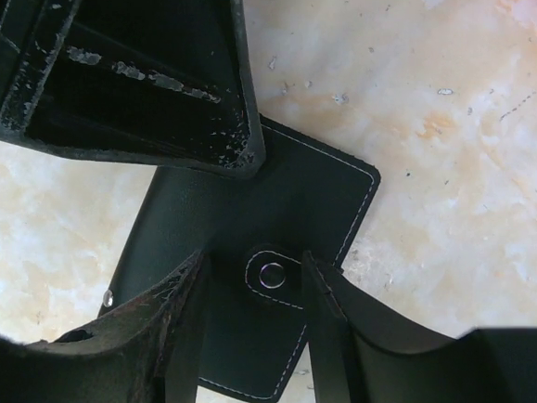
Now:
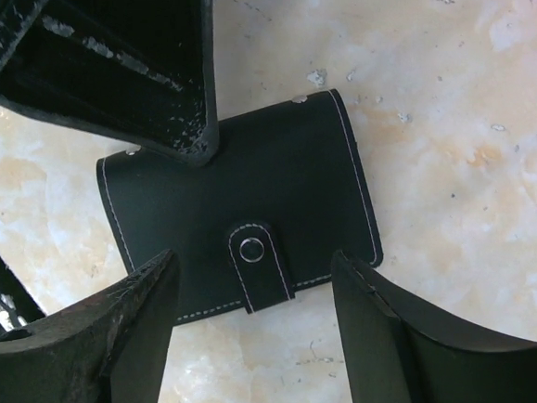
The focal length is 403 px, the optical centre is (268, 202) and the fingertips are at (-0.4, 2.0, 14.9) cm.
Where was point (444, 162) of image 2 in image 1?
[392, 139]
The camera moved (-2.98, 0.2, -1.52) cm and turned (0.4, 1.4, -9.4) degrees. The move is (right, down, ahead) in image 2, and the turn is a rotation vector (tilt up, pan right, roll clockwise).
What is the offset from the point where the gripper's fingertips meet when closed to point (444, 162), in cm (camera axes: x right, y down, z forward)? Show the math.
Same point in image 1: (392, 139)
Lens distortion: small
Without the rotation = (392, 139) rotated by (-0.4, -1.4, 9.4) degrees = (390, 162)
Shift in x = 390 − 444 = -54 px
Pixels from centre = 390 − 268 = 122 px
Depth = (focal length × move right − pixels from centre × move ahead) ÷ shift = (403 × (-2.98) − 122 × (-1.52)) ÷ (-54) = (-1200.94 − (-185.44)) ÷ (-54) = -1015.5 ÷ (-54) = 18.8 cm
Right of the camera = (x − centre x) × depth ÷ focal length = (444 − 268) × 18.8 ÷ 403 = 8.2 cm
Down from the camera = (y − centre y) × depth ÷ focal length = (162 − 202) × 18.8 ÷ 403 = -1.9 cm
From the fingertips = (right, down, depth) − fingertips = (8.2, -1.9, 18.8) − (-0.4, 2.0, 14.9) = (8.6, -3.9, 3.9) cm
Between the fingers? no
